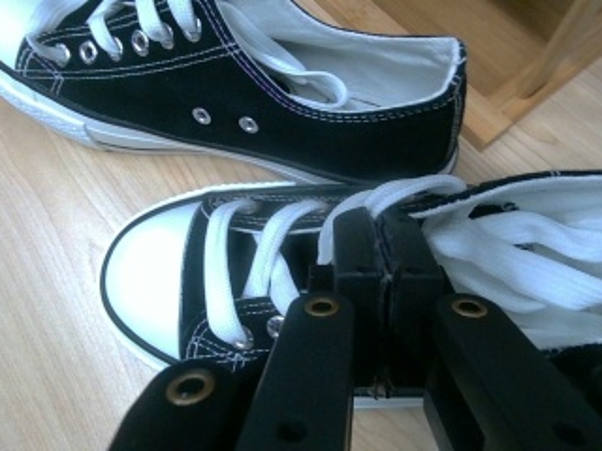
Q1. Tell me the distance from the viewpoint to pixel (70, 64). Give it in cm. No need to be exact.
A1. 19cm

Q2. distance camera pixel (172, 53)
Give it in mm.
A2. 164mm

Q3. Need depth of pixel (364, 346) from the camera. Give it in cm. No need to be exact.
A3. 8cm

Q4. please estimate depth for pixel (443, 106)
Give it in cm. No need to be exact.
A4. 14cm

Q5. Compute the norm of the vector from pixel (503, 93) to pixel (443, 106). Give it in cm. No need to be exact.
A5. 10cm

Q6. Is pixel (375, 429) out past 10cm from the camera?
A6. yep

